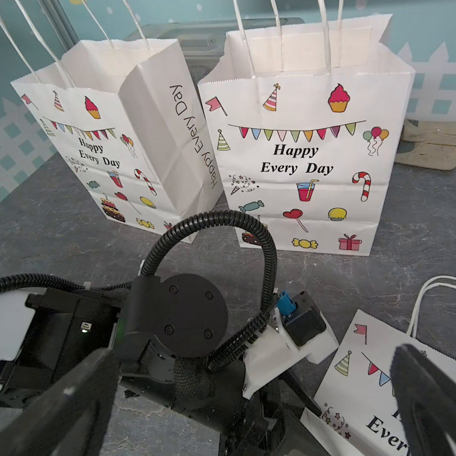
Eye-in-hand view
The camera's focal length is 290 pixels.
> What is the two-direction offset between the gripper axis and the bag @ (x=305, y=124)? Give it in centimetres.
5.4cm to the right / 2.8cm up
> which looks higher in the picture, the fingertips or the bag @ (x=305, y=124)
the bag @ (x=305, y=124)
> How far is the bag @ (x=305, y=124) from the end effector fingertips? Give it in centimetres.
roughly 25.9cm
